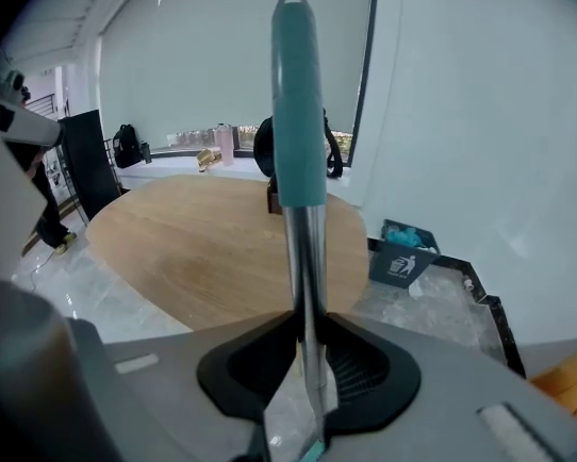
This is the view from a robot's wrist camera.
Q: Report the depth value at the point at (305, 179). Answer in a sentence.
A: Relative to the camera, the point at (305, 179) sits at a depth of 6.7 cm.
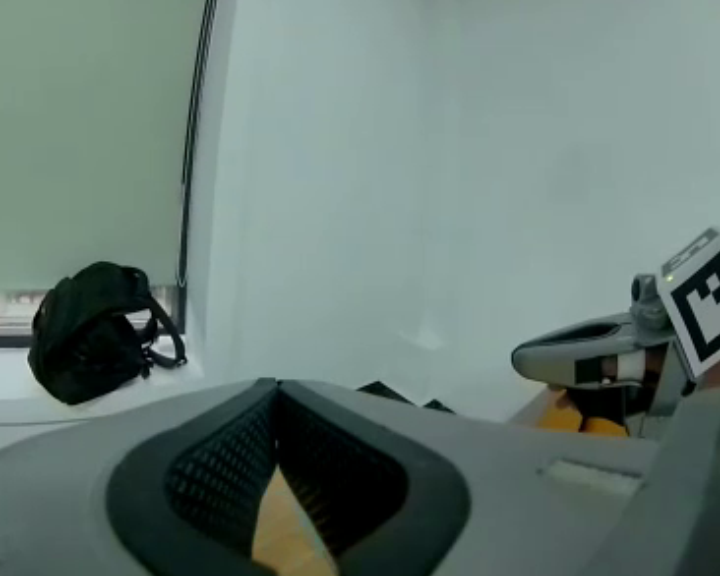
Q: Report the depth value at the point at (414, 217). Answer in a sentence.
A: Relative to the camera, the point at (414, 217) sits at a depth of 142.5 cm.
